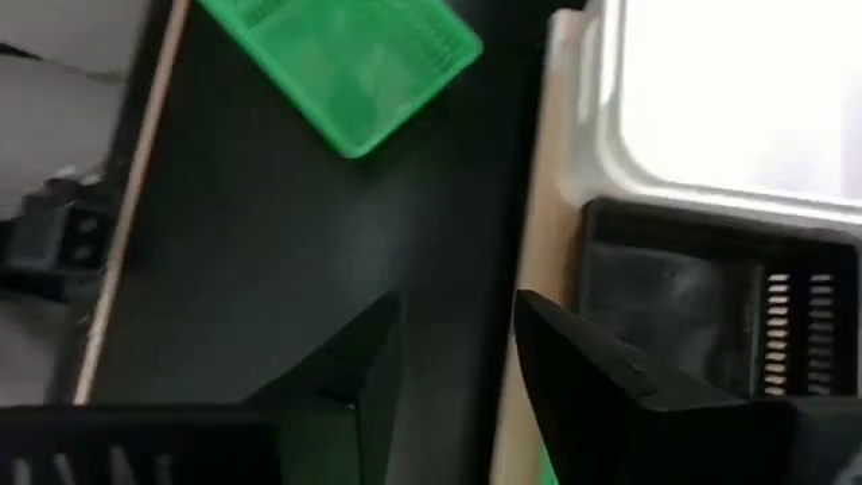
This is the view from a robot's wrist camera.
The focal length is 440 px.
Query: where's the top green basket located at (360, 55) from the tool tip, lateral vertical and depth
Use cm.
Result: To get to the top green basket located at (360, 55): 6.2 centimeters left, 7.1 centimeters up and 26.8 centimeters forward.
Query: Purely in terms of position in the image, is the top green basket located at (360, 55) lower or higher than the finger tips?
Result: In the image, the top green basket located at (360, 55) appears higher than the finger tips.
